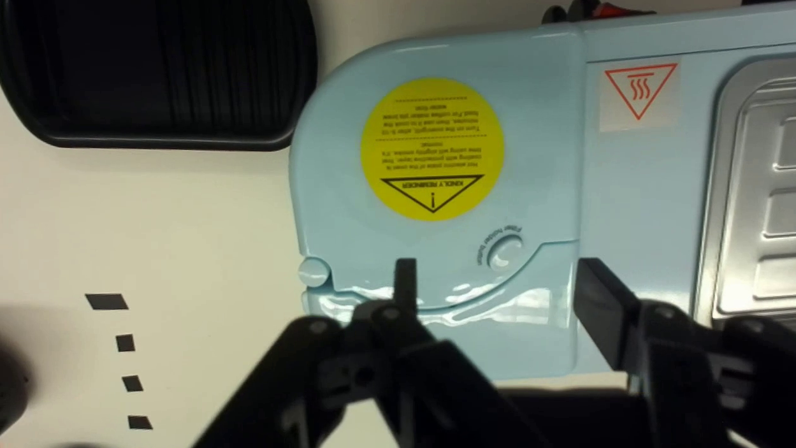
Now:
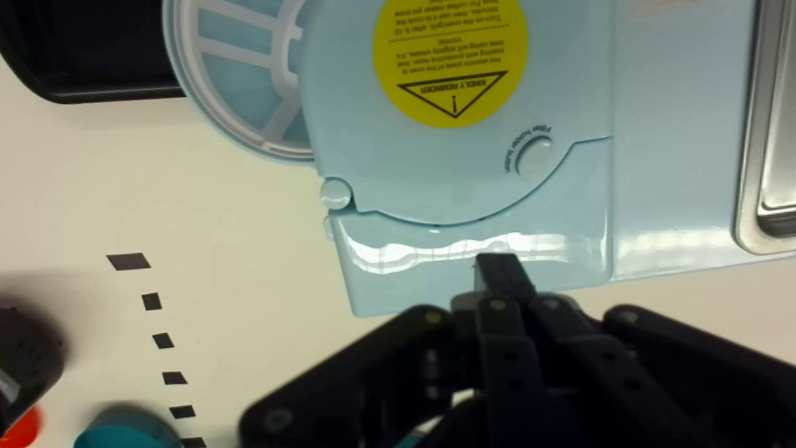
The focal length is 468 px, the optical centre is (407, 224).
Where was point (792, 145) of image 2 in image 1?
[743, 258]
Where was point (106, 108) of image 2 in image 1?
[102, 152]
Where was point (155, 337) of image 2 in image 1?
[124, 379]
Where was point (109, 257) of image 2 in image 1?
[87, 295]
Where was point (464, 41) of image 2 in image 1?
[445, 145]
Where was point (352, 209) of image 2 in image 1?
[329, 288]
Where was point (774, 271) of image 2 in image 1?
hidden
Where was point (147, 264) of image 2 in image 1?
[125, 306]
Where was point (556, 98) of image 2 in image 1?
[527, 202]
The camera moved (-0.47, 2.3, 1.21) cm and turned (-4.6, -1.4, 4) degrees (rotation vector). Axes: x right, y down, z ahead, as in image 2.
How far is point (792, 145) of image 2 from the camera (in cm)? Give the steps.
Same point in image 1: (743, 258)
Lens distortion: small
Without the rotation = (743, 258) rotated by (4.6, 1.4, -4) degrees = (761, 196)
Parallax in y = 196 - 145 = 51 px
Pixels from centre = 196 - 224 = -28 px
Depth = (focal length * move down - pixels from centre * move ahead) / parallax = (468 * 2.3 - (-28) * 1.21) / 51 = (1076.4 - (-33.88)) / 51 = 1110.28 / 51 = 21.8 cm
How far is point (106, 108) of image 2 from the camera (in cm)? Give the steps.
Same point in image 1: (102, 152)
Lens distortion: small
Without the rotation = (102, 152) rotated by (4.6, 1.4, -4) degrees = (108, 136)
Parallax in y = 136 - 108 = 28 px
Pixels from centre = 136 - 224 = -88 px
Depth = (focal length * move down - pixels from centre * move ahead) / parallax = (468 * 2.3 - (-88) * 1.21) / 28 = (1076.4 - (-106.48)) / 28 = 1182.88 / 28 = 42.2 cm
